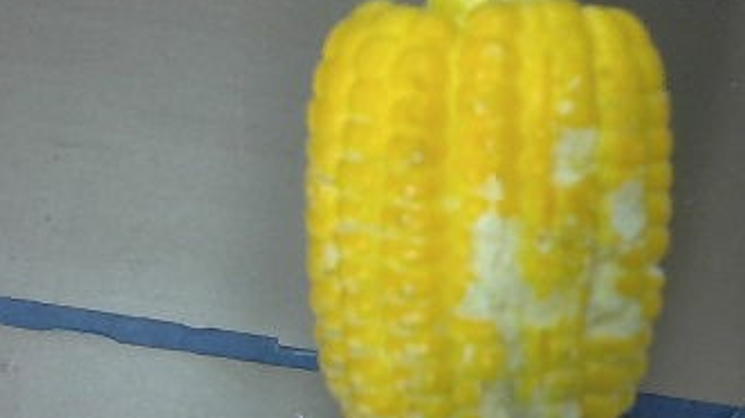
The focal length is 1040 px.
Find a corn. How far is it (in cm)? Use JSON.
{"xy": [490, 144], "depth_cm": 12.6}
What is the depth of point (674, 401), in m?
0.376
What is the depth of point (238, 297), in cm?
37.5
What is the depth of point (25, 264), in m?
0.374
